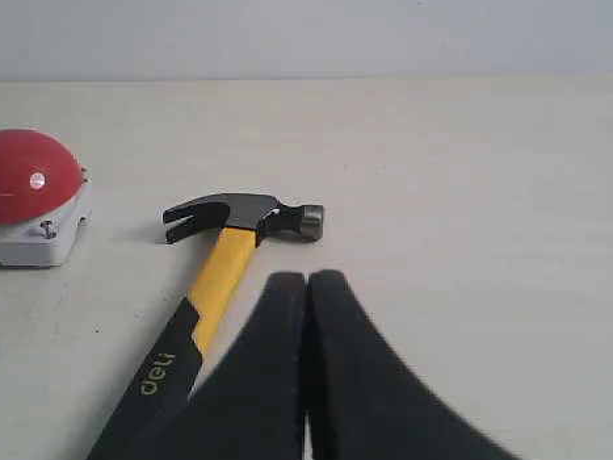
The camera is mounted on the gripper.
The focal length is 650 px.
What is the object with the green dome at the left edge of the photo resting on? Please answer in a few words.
The dome is red, not green.
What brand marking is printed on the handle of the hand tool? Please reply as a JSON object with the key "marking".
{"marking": "deli"}
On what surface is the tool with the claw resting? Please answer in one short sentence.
The tool is resting on a pale tabletop.
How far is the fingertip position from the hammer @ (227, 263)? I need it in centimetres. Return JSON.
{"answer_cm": 29.0}
